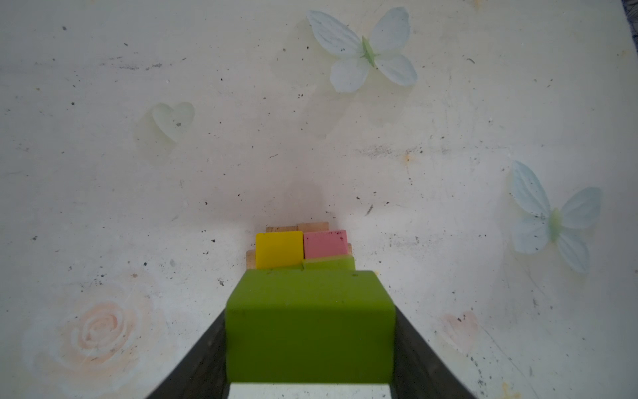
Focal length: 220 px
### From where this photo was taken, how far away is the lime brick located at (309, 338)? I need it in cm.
8.0 cm

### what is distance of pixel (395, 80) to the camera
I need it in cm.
21.8 cm

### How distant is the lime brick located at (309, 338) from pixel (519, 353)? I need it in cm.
23.3 cm

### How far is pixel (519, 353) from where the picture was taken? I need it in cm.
19.7 cm

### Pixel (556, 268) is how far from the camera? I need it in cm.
21.2 cm

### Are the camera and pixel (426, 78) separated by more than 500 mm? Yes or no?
no

